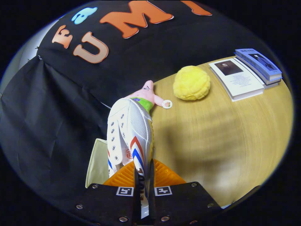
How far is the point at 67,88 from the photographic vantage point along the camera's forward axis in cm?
80.7

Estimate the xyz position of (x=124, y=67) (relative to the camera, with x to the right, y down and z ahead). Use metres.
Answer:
(-0.213, -0.438, 0.767)

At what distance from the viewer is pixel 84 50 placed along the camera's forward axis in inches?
23.60

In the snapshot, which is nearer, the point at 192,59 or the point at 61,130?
the point at 192,59

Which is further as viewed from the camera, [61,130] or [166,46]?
[61,130]

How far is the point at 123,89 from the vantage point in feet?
3.315

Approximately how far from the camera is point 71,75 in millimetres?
825

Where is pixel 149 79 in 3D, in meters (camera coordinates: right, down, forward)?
(-0.007, -0.327, 0.837)

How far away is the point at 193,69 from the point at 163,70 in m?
0.400

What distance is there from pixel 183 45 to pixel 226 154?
27.54 inches

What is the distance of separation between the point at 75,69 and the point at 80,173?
47.33 inches

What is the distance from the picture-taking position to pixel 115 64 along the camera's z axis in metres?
0.744

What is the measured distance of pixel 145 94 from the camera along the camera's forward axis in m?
0.508

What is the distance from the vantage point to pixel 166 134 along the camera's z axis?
1.339 feet

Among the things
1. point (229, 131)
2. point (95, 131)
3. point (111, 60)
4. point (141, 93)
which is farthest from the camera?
point (95, 131)

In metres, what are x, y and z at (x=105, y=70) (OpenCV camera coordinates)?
(-0.399, -0.459, 0.805)

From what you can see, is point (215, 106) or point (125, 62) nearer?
point (215, 106)

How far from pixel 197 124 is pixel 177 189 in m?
0.329

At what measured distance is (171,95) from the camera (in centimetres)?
52.3

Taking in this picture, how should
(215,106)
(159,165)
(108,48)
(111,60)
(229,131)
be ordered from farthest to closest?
(111,60) > (108,48) > (215,106) > (229,131) > (159,165)

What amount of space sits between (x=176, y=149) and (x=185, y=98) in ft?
0.747

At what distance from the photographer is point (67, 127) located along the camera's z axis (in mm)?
733

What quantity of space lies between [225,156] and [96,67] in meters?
1.125
